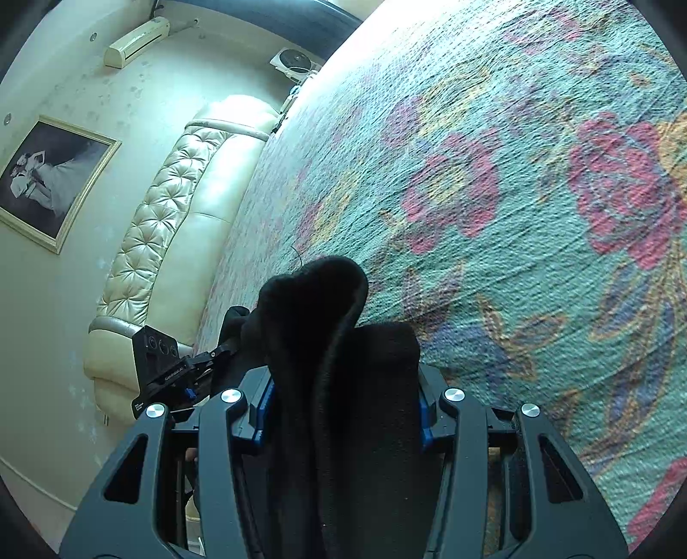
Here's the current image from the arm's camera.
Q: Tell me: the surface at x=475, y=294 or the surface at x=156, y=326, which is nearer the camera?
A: The surface at x=475, y=294.
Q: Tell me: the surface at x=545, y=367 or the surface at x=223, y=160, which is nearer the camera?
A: The surface at x=545, y=367.
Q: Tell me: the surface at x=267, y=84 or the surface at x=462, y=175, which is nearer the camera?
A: The surface at x=462, y=175.
